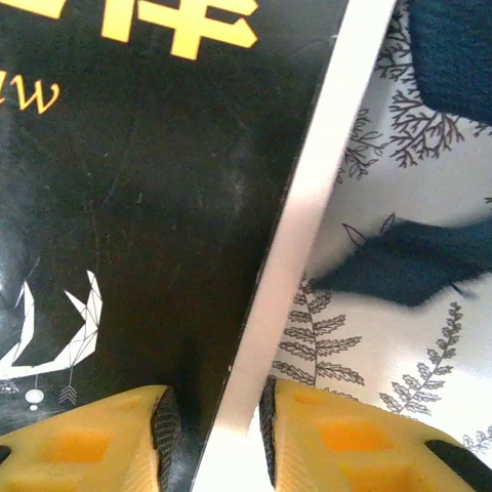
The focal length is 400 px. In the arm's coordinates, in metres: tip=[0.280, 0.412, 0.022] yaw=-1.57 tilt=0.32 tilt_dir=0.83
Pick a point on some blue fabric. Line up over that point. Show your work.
Blue fabric: at (474, 76)
Going straight down, the gripper lands at: (214, 397)
Offset right in the image ≈ 0.048 m
Offset up in the image ≈ 0.069 m
Image right, in the arm's axes = (cos(yaw), sin(yaw)) = (cos(-1.57), sin(-1.57)) = (0.001, -1.000)
Image up, in the arm's axes = (-sin(yaw), cos(yaw)) = (1.000, 0.001)
Move = offset right × image right + offset up × image up = 0.048 × (0.001, -1.000) + 0.069 × (1.000, 0.001) = (0.069, -0.048) m
Goal = tip + move = (0.280, 0.412) + (0.069, -0.048) = (0.349, 0.364) m
Length of the move = √(0.069² + (-0.048)²) = 0.084 m
Lined up before moving (within 0.02 m)? 0.084 ≥ 0.02, so no
